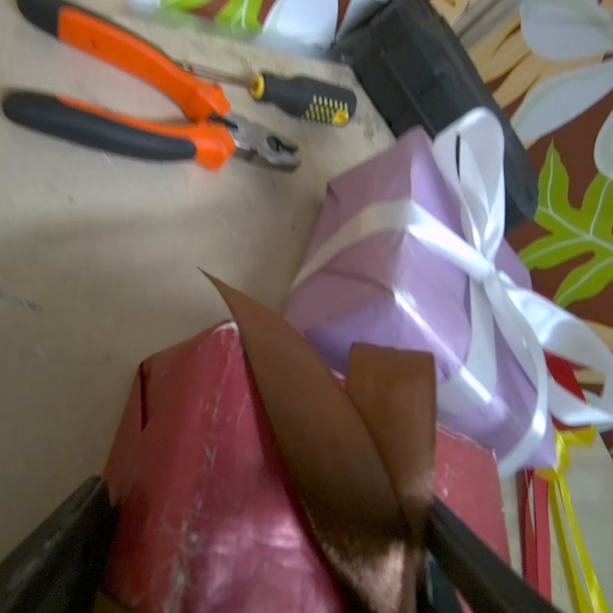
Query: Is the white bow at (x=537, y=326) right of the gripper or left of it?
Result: right
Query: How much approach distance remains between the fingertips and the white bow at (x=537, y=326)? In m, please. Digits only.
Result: 0.084
